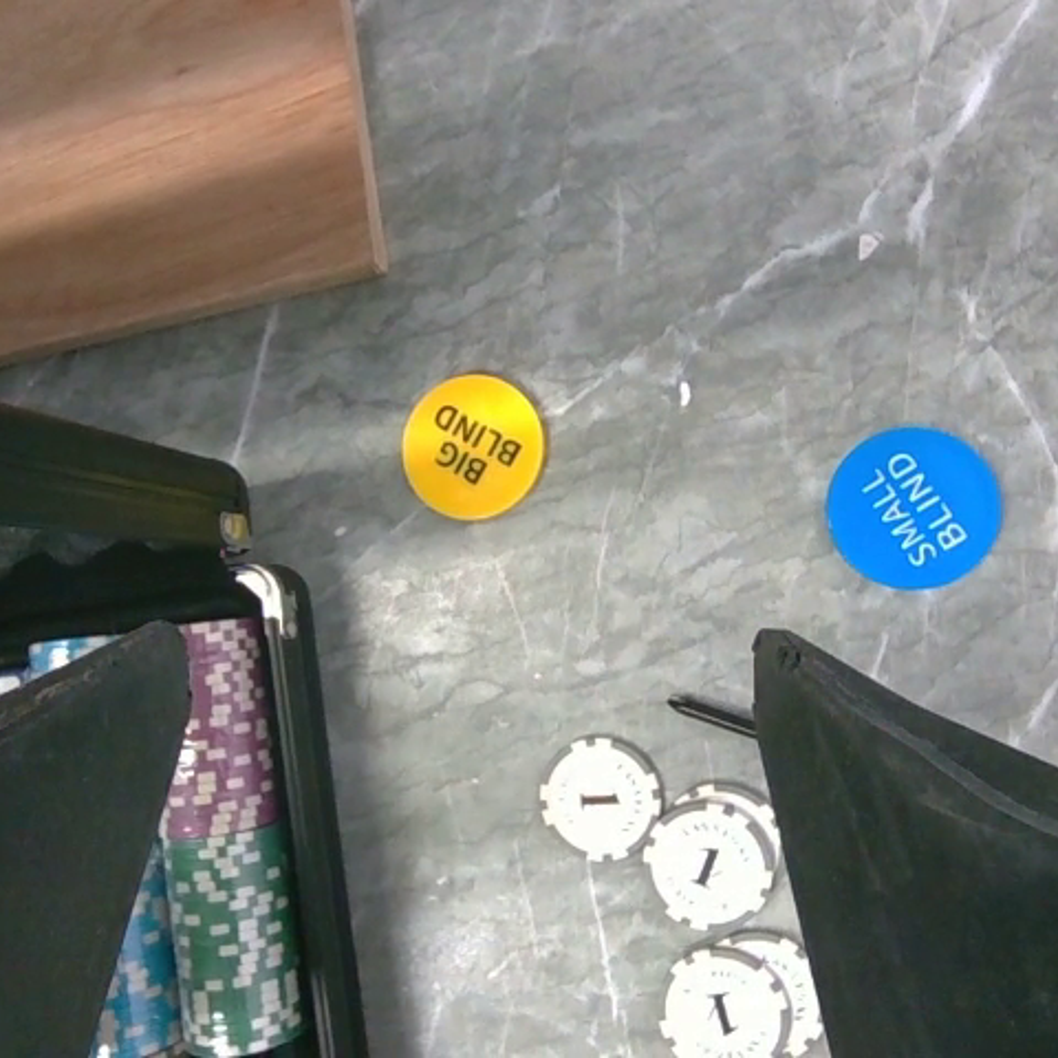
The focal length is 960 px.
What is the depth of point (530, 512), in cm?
32.8
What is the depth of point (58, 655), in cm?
31.5
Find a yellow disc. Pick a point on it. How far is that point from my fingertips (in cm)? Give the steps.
Where the fingertips would meet: at (465, 645), depth ≈ 14.9 cm
Yellow disc: at (474, 428), depth ≈ 33.0 cm
Ahead = object depth - fingertip depth = 33.0 - 14.9 = 18.1 cm
Right of the fingertips ≈ -0.4 cm
Down from the fingertips ≈ -5.2 cm
Distance = √(ahead² + right² + down²) = √(18.1² + (-0.4)² + (-5.2)²) = 18.8 cm
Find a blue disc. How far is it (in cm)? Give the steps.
Pixel: (915, 501)
Edges: (827, 508), (1001, 508)
Apparent span = 1001 - 827 = 174 px
Real span ≈ 5.1 cm
Distance = focal length · real span / apparent span = 960 · 5.1 / 174 = 28.1 cm
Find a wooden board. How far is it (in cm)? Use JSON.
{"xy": [157, 115], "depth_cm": 35.9}
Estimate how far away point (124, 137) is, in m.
0.36
